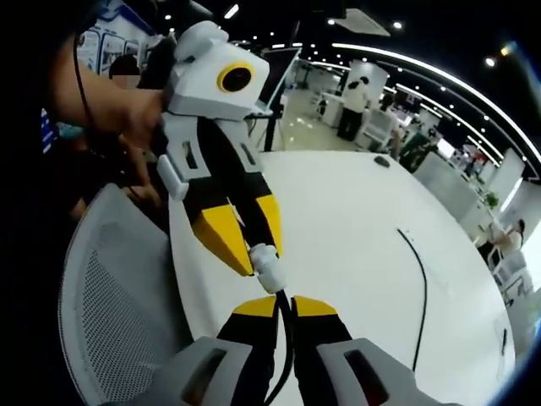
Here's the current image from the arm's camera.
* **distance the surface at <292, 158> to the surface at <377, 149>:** 2930 mm.
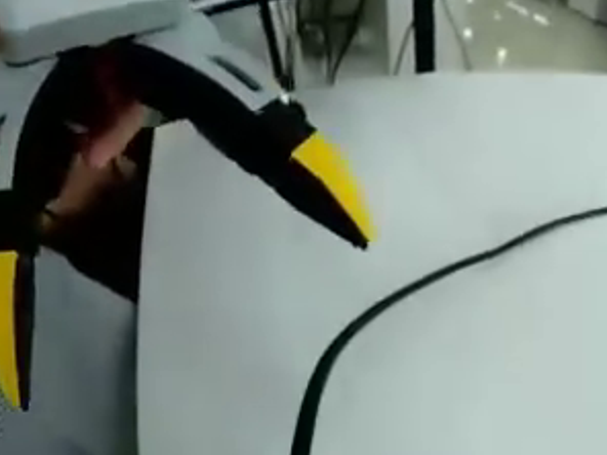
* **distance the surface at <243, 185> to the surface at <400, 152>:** 154 mm.
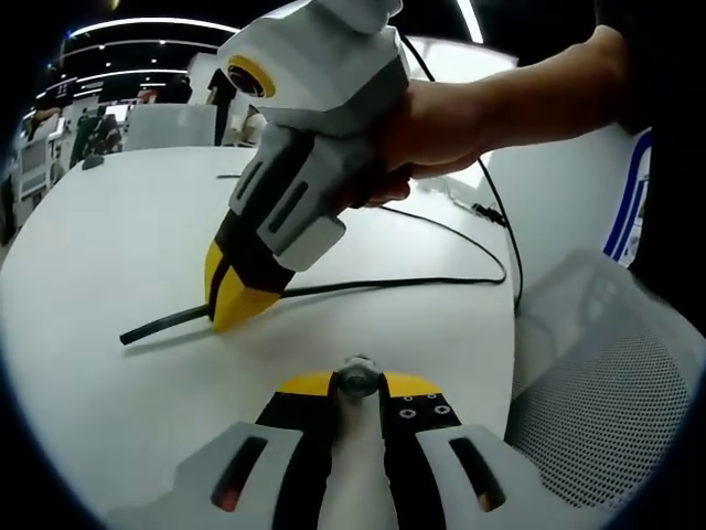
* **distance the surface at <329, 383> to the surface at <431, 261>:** 288 mm.
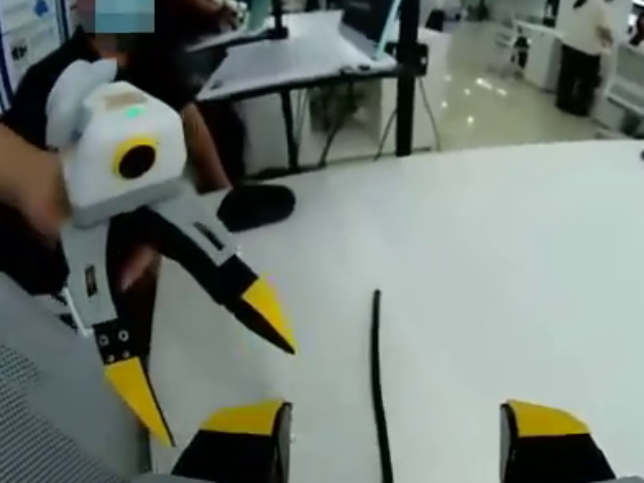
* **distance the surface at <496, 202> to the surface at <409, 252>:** 158 mm.
